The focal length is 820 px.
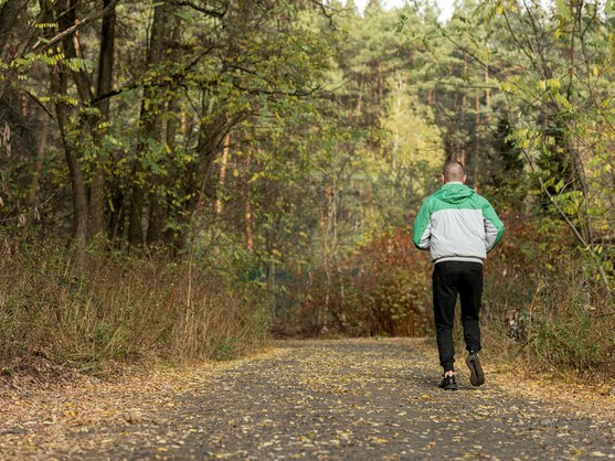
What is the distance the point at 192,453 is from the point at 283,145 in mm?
14279

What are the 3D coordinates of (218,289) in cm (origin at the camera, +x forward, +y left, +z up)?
(1321, 144, -95)

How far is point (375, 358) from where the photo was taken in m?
12.1

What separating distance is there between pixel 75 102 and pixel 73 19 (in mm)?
4663

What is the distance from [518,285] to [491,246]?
5.47 m

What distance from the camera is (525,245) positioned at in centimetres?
1286

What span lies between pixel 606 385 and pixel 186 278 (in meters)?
6.19

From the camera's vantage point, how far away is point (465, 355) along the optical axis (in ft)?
37.5

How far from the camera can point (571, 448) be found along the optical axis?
4.55 m

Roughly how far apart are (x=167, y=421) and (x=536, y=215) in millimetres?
15146

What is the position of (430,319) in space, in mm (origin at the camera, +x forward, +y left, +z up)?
(18413, -2758, -2000)

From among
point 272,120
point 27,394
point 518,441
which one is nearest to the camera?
point 518,441

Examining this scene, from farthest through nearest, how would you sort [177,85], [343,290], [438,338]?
1. [343,290]
2. [177,85]
3. [438,338]

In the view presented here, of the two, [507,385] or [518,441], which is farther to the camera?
[507,385]

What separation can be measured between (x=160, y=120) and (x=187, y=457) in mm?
12085

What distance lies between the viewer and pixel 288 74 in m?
15.1

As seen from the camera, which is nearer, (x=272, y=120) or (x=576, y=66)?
(x=576, y=66)

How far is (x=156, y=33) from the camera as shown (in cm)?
1548

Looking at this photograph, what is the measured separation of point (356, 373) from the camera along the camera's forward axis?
904 cm

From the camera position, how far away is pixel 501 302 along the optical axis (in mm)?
12915

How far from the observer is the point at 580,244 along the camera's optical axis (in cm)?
1156

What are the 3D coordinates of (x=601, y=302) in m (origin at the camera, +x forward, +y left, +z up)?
(8.10, -2.91, -0.72)
